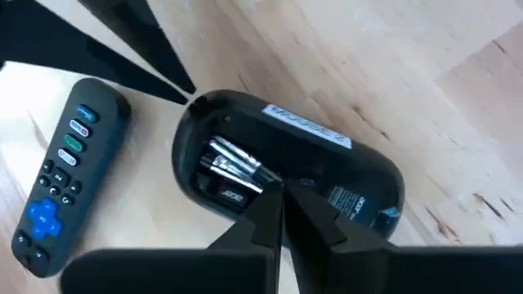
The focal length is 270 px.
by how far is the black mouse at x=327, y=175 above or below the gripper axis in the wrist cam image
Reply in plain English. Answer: To bring the jaws onto the black mouse vertically in the wrist view, the gripper should travel 0.6 cm up.
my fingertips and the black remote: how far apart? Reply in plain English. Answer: Straight-line range from the fingertips to the black remote: 14.6 cm.
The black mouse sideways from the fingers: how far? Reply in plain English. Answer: The lateral shift required before the jaws line up with the black mouse is 1.7 cm right.
